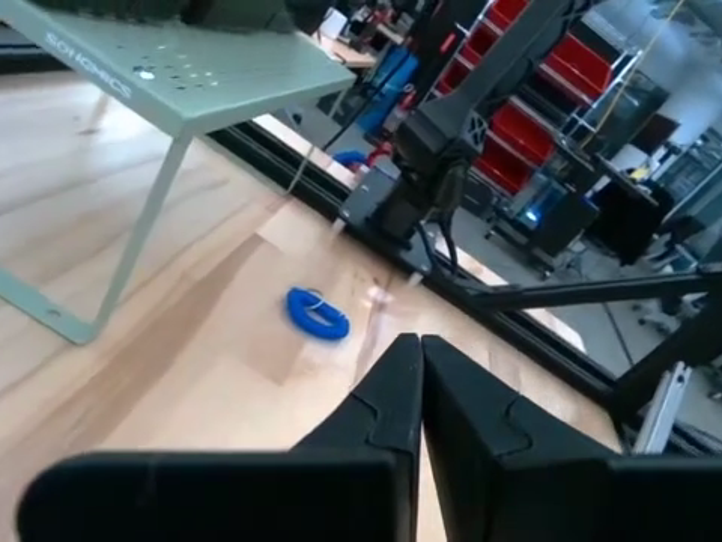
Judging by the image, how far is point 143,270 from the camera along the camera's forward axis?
344 millimetres

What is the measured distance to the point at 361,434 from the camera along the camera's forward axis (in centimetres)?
6.3

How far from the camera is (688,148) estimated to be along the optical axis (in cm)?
380.7

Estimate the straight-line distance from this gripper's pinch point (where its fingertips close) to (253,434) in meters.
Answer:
0.214

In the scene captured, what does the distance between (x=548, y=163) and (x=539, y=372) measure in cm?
335.9

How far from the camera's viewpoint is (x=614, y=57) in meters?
3.549

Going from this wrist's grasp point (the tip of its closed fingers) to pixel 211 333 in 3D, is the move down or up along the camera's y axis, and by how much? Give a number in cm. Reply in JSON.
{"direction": "down", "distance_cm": 2.3}

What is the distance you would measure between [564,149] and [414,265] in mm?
3382

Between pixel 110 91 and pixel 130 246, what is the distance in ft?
0.244

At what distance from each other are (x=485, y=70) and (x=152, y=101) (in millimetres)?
379

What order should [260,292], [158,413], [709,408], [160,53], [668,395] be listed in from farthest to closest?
[709,408] > [668,395] > [260,292] > [158,413] > [160,53]

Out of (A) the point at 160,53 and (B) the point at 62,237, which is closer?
(A) the point at 160,53

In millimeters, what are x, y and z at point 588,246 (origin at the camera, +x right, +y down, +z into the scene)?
(1737, -187, 3647)

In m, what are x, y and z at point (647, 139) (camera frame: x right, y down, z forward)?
(2.040, -0.936, 3.385)

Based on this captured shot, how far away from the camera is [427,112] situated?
1.666 ft

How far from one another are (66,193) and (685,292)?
599 mm

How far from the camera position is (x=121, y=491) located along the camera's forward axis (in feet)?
0.116

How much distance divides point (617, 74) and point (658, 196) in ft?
3.267

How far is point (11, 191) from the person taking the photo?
13.08 inches

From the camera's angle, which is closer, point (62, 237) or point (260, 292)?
point (62, 237)

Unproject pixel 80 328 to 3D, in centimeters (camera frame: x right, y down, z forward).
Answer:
(-16.0, 3.3, 28.1)

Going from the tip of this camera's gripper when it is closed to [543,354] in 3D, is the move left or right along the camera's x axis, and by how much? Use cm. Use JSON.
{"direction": "right", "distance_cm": 21.0}

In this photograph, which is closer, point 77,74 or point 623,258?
point 77,74

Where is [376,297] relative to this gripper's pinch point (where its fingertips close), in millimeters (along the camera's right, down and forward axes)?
(3, 7, 385)

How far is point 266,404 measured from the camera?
316 millimetres

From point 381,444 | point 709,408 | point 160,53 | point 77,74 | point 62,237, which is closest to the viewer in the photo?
point 381,444

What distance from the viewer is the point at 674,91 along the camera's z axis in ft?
12.574
